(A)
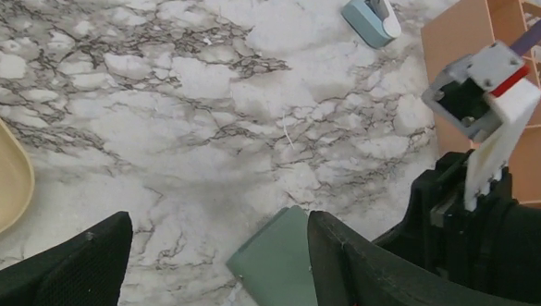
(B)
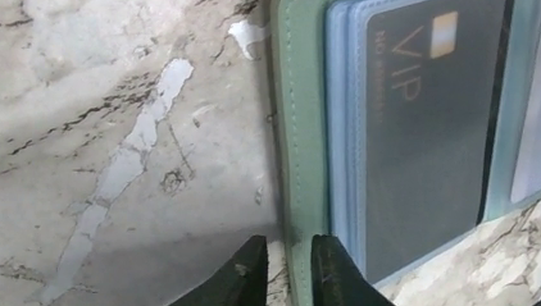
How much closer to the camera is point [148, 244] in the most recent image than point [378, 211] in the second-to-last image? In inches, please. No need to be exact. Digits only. 11
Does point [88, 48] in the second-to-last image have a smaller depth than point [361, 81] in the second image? no
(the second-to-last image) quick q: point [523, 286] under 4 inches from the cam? no
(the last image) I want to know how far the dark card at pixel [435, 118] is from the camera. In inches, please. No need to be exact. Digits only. 6
